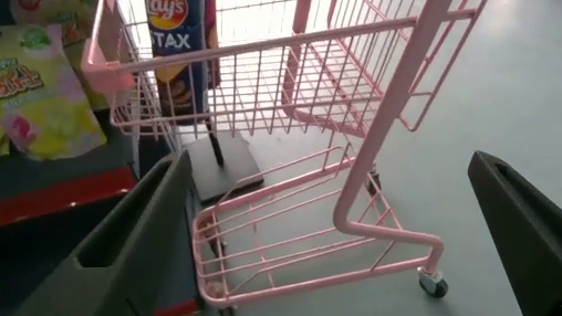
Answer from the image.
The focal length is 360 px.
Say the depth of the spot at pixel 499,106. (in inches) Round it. 59
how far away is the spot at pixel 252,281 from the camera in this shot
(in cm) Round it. 98
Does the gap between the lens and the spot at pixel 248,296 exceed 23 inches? Yes
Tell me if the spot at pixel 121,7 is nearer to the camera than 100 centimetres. Yes
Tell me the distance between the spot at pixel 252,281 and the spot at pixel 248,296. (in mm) 138
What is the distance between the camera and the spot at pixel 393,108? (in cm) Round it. 48
